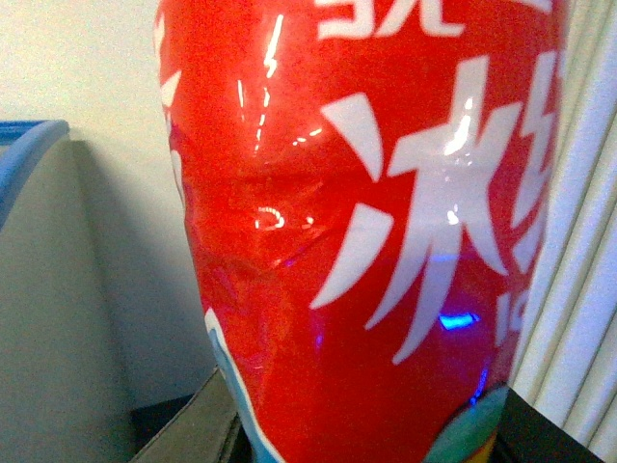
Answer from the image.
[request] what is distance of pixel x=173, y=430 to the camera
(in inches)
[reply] Approximately 2.5 inches.
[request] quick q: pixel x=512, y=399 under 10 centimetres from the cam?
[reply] yes
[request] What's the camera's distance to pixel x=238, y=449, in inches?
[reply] About 2.6 inches.
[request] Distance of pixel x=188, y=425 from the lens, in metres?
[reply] Looks like 0.064 metres.
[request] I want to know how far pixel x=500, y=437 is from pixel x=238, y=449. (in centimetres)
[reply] Best guess: 4.5 centimetres.
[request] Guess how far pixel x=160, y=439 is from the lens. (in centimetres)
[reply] About 6.1 centimetres.
